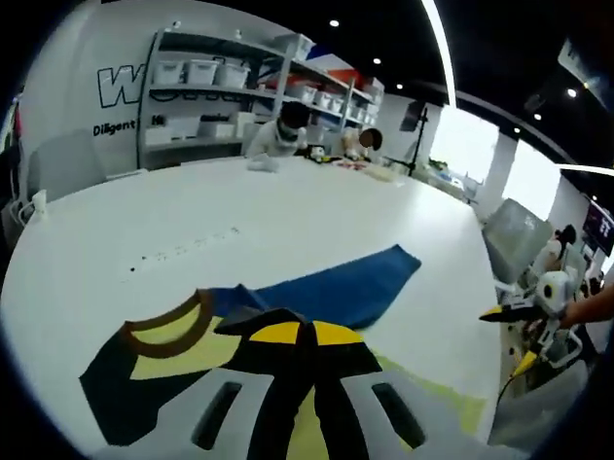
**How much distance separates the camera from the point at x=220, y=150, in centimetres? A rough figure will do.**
about 236 cm

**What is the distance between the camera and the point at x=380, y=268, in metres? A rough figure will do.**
about 0.39 m

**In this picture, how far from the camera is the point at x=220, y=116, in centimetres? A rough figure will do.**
about 220 cm

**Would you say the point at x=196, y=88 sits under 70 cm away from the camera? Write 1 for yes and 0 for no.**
0

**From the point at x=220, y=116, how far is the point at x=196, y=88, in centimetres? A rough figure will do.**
about 92 cm

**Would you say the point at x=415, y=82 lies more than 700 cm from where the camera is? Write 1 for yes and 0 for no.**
0

